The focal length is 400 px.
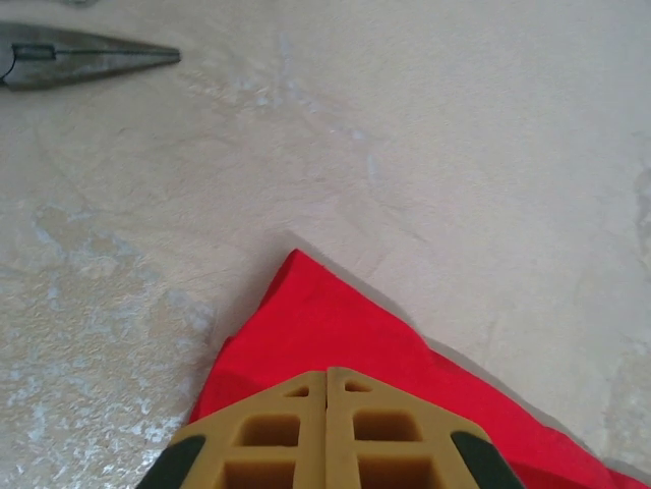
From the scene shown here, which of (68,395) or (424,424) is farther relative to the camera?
(68,395)

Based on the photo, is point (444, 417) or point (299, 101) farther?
point (299, 101)

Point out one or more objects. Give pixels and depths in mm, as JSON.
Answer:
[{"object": "counter", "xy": [458, 132], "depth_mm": 208}]

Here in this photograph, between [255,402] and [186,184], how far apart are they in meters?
0.101

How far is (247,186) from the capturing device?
16.1 centimetres

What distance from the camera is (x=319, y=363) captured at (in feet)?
0.557

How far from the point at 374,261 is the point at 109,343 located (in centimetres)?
11.4

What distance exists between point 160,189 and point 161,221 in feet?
0.039

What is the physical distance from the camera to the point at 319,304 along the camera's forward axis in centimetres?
16.6

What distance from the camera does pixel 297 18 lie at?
0.559 ft

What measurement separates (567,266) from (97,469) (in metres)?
0.263

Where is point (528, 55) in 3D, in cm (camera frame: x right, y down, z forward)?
(12.2, -10.9, 23.0)

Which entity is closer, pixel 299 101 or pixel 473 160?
pixel 299 101

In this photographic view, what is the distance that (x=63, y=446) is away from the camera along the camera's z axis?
0.134 meters

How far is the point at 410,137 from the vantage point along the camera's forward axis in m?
0.195

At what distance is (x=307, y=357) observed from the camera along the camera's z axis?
16.7 cm

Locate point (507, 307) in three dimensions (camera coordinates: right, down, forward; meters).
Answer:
(0.104, 0.037, 0.222)

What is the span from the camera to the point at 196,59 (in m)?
0.153
